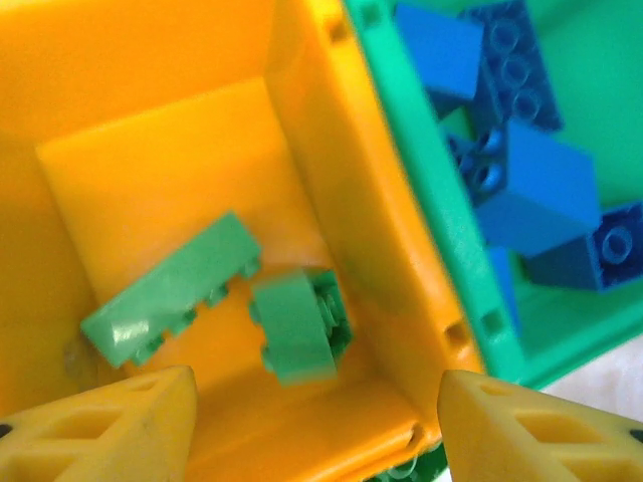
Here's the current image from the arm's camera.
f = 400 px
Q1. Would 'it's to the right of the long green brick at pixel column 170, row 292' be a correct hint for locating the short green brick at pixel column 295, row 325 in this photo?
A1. yes

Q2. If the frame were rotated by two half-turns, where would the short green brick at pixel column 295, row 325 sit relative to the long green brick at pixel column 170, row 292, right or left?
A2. right

